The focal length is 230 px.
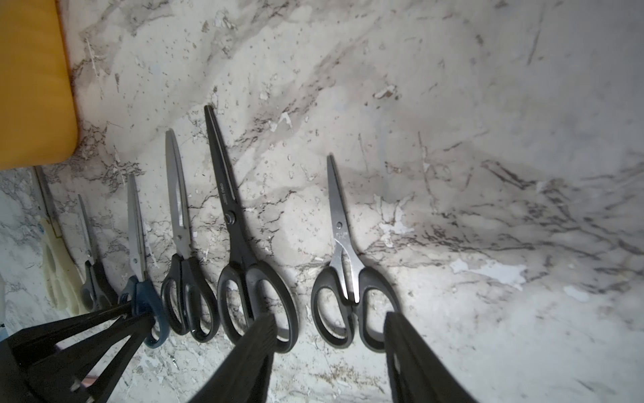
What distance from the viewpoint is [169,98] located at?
0.172 meters

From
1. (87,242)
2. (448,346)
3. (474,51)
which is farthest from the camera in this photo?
(87,242)

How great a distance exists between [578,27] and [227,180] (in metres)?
0.189

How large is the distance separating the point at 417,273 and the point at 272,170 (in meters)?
0.107

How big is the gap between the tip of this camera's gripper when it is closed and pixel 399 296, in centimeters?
6.1

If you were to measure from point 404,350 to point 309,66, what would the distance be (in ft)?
0.434

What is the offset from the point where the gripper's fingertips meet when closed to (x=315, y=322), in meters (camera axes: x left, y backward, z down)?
(0.006, -0.058, 0.027)

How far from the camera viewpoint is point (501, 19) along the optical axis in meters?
0.095

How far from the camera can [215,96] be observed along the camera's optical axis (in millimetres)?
156

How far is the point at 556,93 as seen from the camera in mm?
93

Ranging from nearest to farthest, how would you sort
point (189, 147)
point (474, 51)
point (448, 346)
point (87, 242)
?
point (474, 51)
point (448, 346)
point (189, 147)
point (87, 242)

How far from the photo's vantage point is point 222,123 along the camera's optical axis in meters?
0.158

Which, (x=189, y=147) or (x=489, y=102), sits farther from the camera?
(x=189, y=147)

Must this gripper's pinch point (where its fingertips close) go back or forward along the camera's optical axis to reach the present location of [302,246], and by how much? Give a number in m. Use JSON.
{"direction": "forward", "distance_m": 0.059}

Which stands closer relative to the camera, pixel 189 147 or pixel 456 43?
pixel 456 43

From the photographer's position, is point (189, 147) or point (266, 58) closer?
point (266, 58)

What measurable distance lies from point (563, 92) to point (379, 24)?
84 millimetres

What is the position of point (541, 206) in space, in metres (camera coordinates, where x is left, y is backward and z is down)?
(-0.100, -0.102, 0.003)

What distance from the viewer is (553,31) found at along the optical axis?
90mm

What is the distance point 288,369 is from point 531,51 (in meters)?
0.235

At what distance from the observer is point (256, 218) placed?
0.539 feet

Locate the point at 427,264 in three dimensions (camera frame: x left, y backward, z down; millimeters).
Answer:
(-58, -126, 34)

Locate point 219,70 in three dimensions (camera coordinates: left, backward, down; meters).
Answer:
(0.070, -0.150, -0.081)

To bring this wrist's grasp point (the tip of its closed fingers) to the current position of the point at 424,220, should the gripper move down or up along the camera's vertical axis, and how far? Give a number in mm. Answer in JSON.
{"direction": "up", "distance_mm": 40}

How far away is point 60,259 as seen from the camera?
274 millimetres

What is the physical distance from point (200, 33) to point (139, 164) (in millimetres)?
121

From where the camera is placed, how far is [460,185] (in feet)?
0.369
